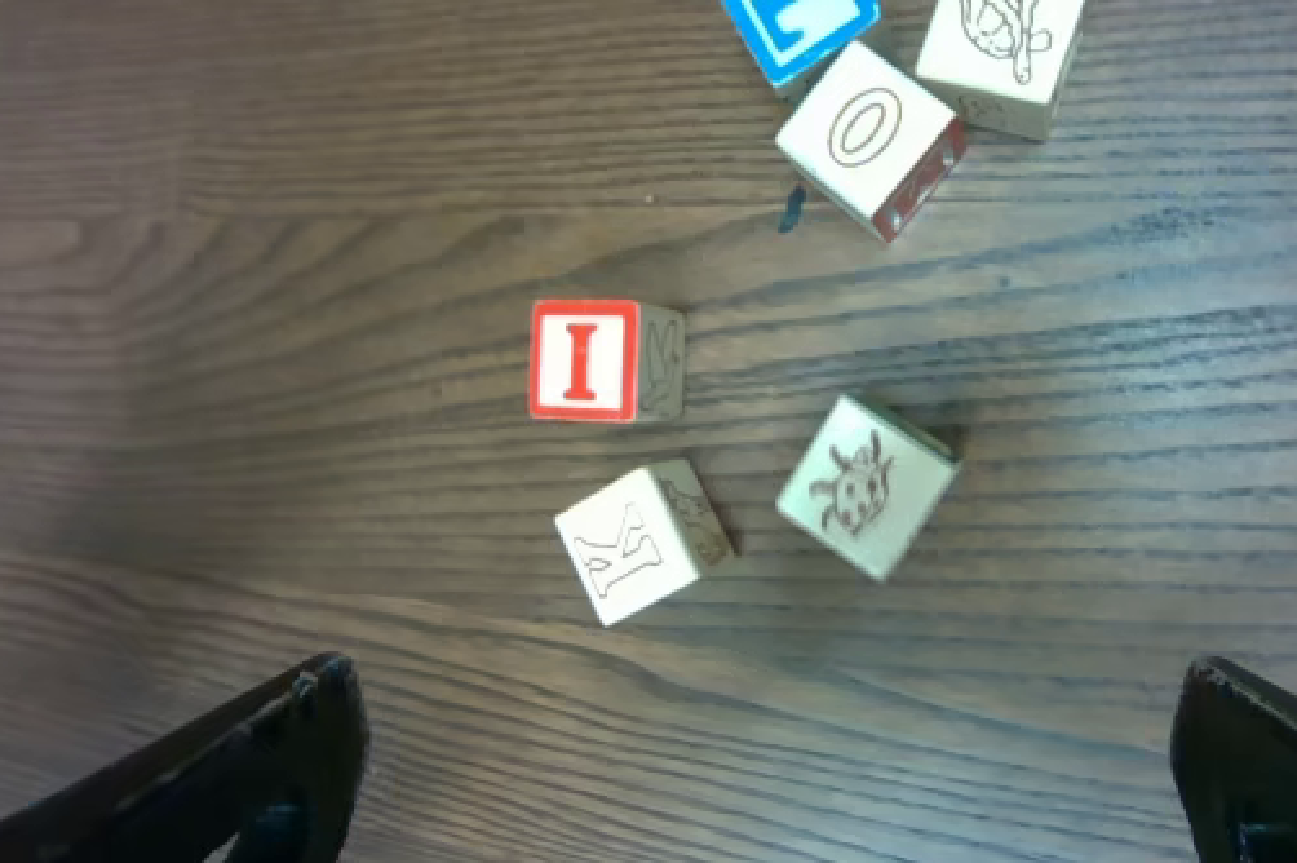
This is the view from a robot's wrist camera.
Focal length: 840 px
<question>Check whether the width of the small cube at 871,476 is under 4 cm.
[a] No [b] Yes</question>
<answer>[b] Yes</answer>
